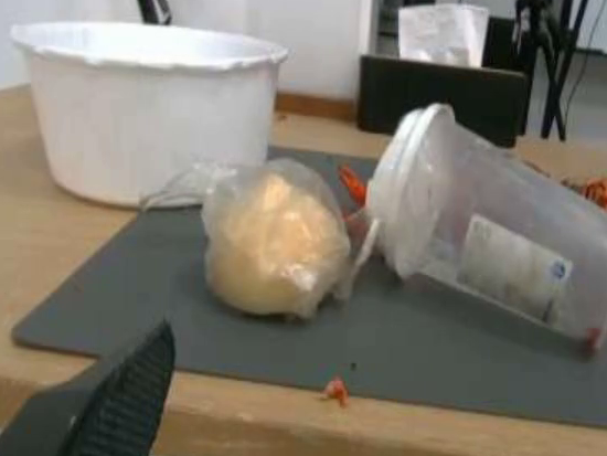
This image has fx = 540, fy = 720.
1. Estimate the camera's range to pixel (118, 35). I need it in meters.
About 0.583 meters
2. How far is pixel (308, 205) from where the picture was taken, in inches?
About 12.3 inches
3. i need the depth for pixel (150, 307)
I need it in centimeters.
About 32.1 centimeters
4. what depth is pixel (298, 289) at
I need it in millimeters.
About 299 millimeters
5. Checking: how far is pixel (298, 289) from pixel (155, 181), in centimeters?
About 18.8 centimeters
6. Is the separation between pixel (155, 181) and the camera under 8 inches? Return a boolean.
False
